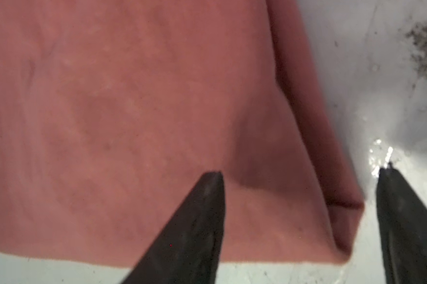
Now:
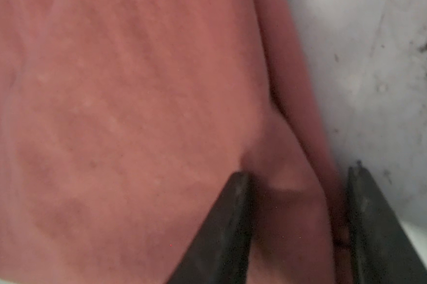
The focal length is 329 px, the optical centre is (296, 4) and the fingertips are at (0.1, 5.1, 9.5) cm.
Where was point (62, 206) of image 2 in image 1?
[78, 186]
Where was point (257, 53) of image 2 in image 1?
[266, 37]
